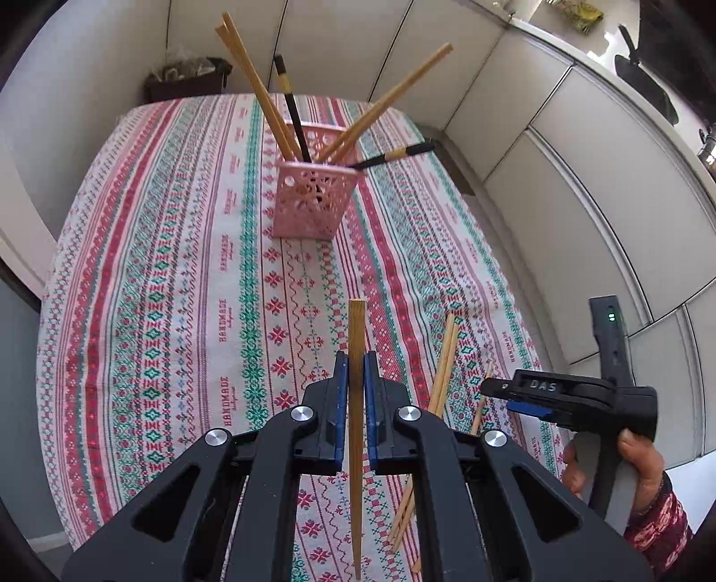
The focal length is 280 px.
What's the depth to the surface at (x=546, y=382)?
Maybe 16.8 centimeters.
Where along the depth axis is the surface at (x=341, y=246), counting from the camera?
Approximately 29.8 centimeters.
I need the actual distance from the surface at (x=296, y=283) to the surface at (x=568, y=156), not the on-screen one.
Looks like 85.4 centimeters.
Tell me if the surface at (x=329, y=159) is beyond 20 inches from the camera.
nope
